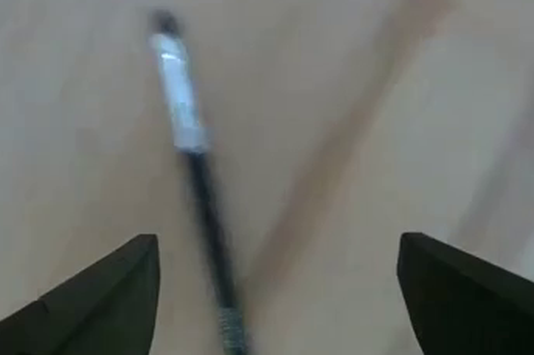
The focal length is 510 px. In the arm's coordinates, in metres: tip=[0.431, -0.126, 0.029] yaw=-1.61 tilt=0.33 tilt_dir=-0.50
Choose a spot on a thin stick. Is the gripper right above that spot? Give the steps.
Thin stick: at (199, 189)
Spot straight below the gripper: (249, 227)
Offset right in the image ~ -0.013 m
Offset up in the image ~ 0.010 m
Image right, in the arm's axes = (cos(yaw), sin(yaw)) = (cos(-1.61), sin(-1.61)) = (-0.039, -0.999)
Image up, in the arm's axes = (-sin(yaw), cos(yaw)) = (0.999, -0.039)
Move = offset right * image right + offset up * image up = -0.013 * (-0.039, -0.999) + 0.010 * (0.999, -0.039) = (0.010, 0.013) m
New position = tip + move = (0.431, -0.126) + (0.010, 0.013) = (0.441, -0.113) m
Distance to move = sqrt(0.010**2 + 0.013**2) = 0.016 m
Lined up (within 0.02 m)? 0.016 < 0.02, so yes
